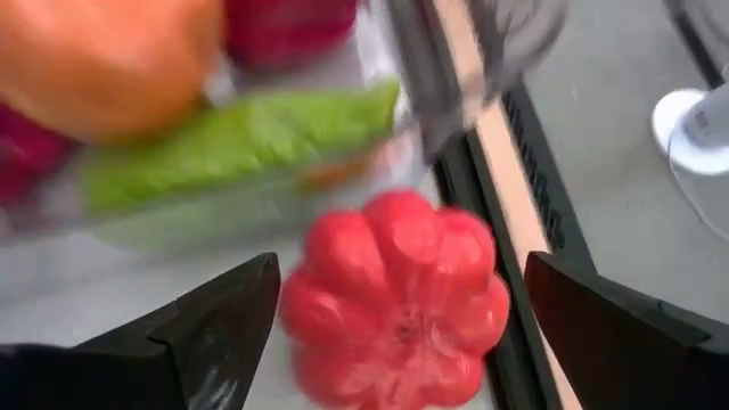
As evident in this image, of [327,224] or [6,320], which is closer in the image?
[327,224]

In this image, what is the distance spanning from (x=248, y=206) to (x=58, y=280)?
0.292ft

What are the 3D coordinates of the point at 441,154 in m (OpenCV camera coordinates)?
(0.037, -0.027, 0.189)

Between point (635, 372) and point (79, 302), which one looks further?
point (79, 302)

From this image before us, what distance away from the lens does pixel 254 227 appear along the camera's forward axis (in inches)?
6.93

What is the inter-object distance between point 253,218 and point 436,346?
0.360ft

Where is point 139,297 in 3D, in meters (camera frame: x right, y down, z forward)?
(-0.102, 0.040, 0.163)

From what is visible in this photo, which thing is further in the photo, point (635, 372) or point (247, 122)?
point (247, 122)

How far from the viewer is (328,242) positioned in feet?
0.34

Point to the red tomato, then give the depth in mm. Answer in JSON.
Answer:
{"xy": [396, 298], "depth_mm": 101}

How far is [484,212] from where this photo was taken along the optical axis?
17.8 centimetres

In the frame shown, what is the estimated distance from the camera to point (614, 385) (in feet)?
0.24

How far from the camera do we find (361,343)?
0.10 m

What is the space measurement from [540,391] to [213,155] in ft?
0.52

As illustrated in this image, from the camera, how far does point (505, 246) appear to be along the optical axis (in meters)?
0.17

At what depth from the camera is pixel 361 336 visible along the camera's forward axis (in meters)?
0.10

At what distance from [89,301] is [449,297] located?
0.520 feet

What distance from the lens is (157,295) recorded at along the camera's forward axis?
0.16 m
